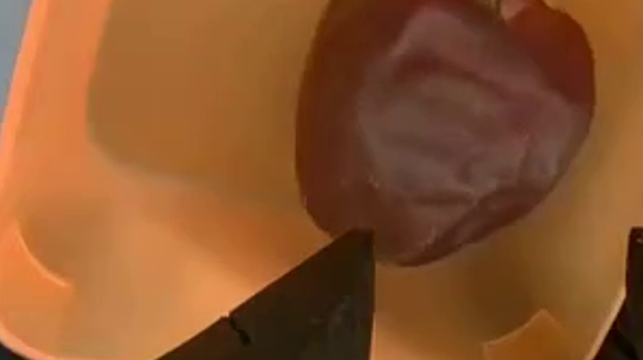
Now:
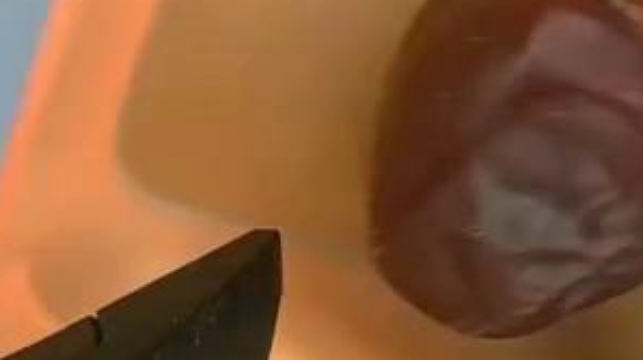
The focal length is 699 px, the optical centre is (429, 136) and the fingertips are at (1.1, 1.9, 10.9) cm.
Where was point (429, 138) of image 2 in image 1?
[333, 110]
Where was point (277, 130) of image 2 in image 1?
[214, 100]
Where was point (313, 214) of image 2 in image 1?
[252, 169]
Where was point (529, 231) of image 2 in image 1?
[418, 180]
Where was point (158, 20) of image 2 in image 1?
[108, 13]
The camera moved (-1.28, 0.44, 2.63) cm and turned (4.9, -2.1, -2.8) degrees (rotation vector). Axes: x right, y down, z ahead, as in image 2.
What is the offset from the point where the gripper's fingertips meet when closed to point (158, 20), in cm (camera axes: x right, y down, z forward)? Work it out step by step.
Match in image 1: (108, 13)
Lens distortion: small
Corrected for the turn = (108, 13) rotated by (-4.9, 2.1, 2.8) degrees = (147, 61)
Disparity in y = 61 - 20 = 41 px
Pixels from centre = 61 - 136 = -75 px
Depth = (focal length * move down - pixels from centre * move ahead) / disparity = (699 * 0.44 - (-75) * 2.63) / 41 = (307.56 - (-197.25)) / 41 = 504.81 / 41 = 12.3 cm
Right of the camera = (x - centre x) * depth / focal length = (158 - 429) * 12.3 / 699 = -4.8 cm
Down from the camera = (y - centre y) * depth / focal length = (20 - 136) * 12.3 / 699 = -2.0 cm
Offset = (right, down, depth) - fingertips = (-4.8, -2.0, 12.3) - (1.1, 1.9, 10.9) = (-5.9, -3.9, 1.4) cm
Between the fingers? no
